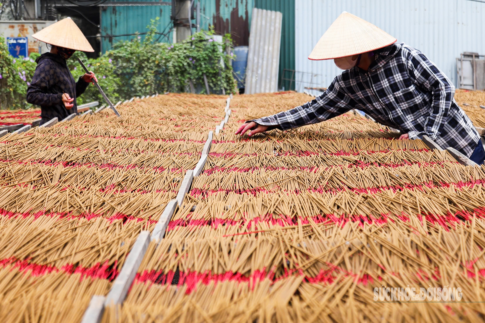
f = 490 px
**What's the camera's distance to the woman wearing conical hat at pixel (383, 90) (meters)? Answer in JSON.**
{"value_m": 2.723}

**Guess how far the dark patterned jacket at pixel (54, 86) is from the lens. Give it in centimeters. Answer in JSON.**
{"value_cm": 353.7}

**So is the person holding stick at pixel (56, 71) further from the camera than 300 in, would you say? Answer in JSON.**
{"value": false}

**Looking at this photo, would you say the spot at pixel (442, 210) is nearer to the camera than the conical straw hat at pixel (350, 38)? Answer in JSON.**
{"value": true}

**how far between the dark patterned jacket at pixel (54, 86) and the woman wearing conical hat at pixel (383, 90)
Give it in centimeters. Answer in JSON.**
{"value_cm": 230.3}

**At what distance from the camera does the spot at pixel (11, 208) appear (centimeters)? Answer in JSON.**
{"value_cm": 195.1}

